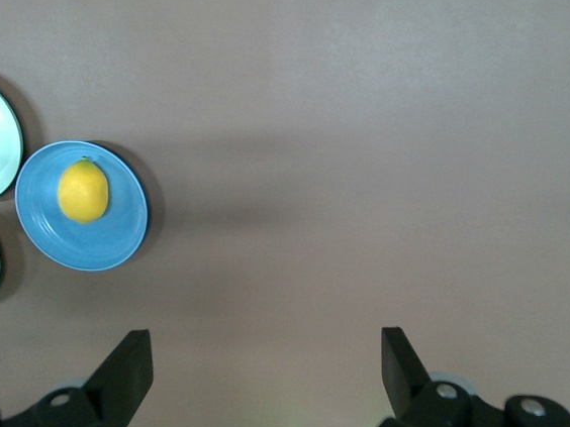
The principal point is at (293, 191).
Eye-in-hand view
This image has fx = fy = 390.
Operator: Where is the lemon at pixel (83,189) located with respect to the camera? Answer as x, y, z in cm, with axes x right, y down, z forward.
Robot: -28.3, -0.3, 52.4
